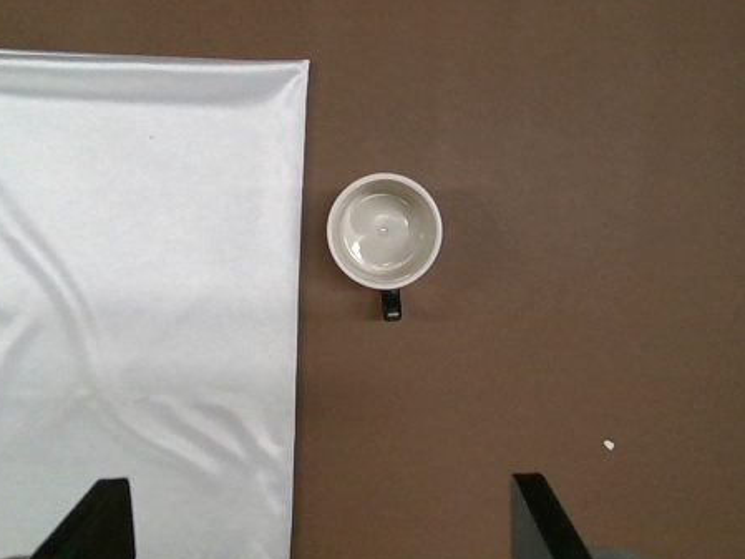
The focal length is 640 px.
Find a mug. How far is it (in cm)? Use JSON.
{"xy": [385, 224], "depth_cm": 60.7}
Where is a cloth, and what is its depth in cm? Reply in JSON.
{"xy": [65, 231], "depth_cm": 61.4}
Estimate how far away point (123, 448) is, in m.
0.616
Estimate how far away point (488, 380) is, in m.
0.607
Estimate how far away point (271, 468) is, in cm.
61.2
